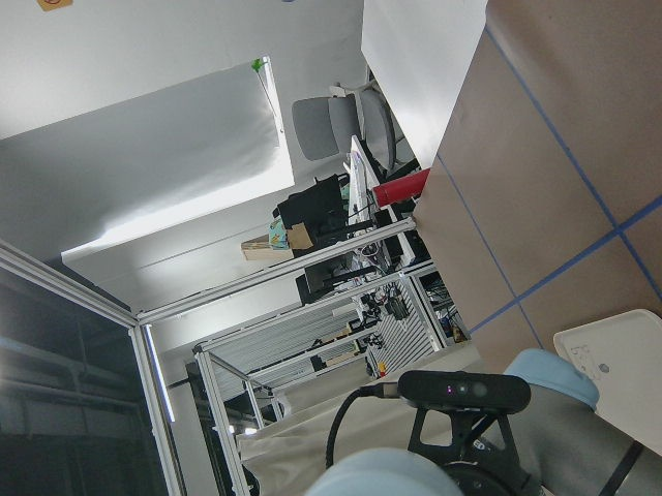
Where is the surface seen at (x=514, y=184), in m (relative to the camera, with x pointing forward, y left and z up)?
(0.888, -0.338, 0.115)

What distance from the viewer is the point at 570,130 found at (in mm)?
693

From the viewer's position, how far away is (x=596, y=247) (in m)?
0.728

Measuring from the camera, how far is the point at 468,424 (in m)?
0.360

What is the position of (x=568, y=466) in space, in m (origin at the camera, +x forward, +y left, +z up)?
(0.387, -0.192, -0.179)

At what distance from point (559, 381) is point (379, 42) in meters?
1.393

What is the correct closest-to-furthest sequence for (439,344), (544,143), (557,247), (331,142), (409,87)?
(544,143) → (557,247) → (409,87) → (439,344) → (331,142)

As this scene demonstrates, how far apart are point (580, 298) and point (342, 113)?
8.301 feet

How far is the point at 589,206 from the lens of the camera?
2.331 feet

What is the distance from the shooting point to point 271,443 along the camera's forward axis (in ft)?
6.081

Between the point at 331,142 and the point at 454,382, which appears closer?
the point at 454,382

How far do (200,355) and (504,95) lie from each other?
166.4cm

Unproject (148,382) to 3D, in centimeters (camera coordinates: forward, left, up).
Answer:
(136.3, 52.4, -38.9)

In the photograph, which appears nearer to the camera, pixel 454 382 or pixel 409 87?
pixel 454 382

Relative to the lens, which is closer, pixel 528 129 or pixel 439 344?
pixel 528 129

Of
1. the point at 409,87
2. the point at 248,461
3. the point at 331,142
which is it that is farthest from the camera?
the point at 331,142

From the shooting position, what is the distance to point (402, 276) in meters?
2.139

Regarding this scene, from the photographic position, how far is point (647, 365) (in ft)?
2.322

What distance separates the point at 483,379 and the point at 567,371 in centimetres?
13.8

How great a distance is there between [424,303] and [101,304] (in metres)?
1.300

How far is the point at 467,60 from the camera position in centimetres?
109.4

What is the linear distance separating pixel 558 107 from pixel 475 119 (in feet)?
0.823

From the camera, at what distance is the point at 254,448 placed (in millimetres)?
1852
